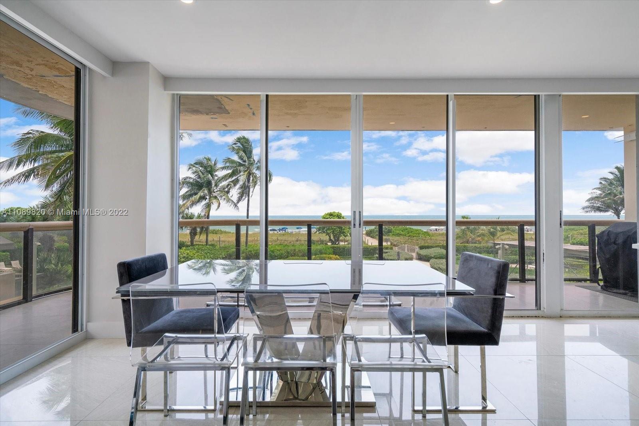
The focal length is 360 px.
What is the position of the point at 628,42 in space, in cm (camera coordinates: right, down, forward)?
(265, -146, 314)

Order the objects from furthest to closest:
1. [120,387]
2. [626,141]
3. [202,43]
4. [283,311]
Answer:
[626,141]
[202,43]
[120,387]
[283,311]

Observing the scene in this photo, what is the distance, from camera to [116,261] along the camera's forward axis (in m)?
3.46

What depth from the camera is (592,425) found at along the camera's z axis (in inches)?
79.4

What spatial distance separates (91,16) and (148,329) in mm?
2368

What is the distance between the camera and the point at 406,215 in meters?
4.18

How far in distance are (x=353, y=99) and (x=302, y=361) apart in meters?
3.12

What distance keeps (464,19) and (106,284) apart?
151 inches

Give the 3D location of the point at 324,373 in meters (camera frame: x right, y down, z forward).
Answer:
(0.03, 1.08, 2.45)

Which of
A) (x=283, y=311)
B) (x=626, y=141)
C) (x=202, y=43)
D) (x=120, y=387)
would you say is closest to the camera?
(x=283, y=311)

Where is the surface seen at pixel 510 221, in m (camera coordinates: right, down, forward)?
(2.19, 0.10, 4.19)

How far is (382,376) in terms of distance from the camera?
272 centimetres

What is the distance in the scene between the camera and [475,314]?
2.26 m

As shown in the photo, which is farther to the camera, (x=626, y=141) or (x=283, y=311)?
(x=626, y=141)

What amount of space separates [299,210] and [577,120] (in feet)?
11.0

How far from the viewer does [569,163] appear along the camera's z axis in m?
4.17

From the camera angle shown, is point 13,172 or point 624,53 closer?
point 13,172

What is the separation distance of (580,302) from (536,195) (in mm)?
1307

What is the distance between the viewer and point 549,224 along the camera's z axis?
13.4 ft

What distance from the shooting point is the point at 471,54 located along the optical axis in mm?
3371

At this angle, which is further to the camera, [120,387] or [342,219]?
[342,219]

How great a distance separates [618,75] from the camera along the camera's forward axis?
389 cm

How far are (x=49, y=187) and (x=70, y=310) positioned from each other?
1.12 meters
